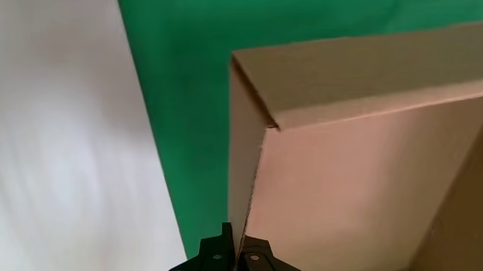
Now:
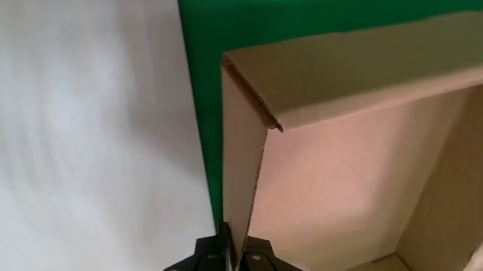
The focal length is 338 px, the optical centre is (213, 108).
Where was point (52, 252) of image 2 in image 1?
[37, 216]
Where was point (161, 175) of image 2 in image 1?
[122, 141]
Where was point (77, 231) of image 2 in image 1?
[58, 195]
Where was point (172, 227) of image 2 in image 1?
[134, 187]
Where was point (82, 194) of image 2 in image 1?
[61, 161]
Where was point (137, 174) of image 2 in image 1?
[103, 142]
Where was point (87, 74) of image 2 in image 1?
[62, 64]
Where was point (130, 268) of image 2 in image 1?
[103, 228]
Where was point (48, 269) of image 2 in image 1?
[34, 233]
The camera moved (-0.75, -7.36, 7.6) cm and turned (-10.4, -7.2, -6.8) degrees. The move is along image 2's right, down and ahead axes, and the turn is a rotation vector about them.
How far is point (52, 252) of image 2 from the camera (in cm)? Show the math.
In image 1: (37, 216)
Lens distortion: small
Without the rotation = (37, 216) rotated by (10.4, 7.2, 6.8) degrees = (86, 130)
Shift in y = 130 - 252 = -122 px
Pixels from centre = 130 - 108 = 22 px
Depth = (focal length * move down - pixels from centre * move ahead) / shift = (338 * (-7.36) - 22 * 7.6) / (-122) = (-2487.68 - 167.2) / (-122) = -2654.88 / (-122) = 21.8 cm
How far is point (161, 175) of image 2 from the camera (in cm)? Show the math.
In image 1: (122, 141)
Lens distortion: small
Without the rotation = (122, 141) rotated by (10.4, 7.2, 6.8) degrees = (167, 71)
Shift in y = 71 - 175 = -104 px
Pixels from centre = 71 - 108 = -37 px
Depth = (focal length * move down - pixels from centre * move ahead) / shift = (338 * (-7.36) - (-37) * 7.6) / (-104) = (-2487.68 - (-281.2)) / (-104) = -2206.48 / (-104) = 21.2 cm
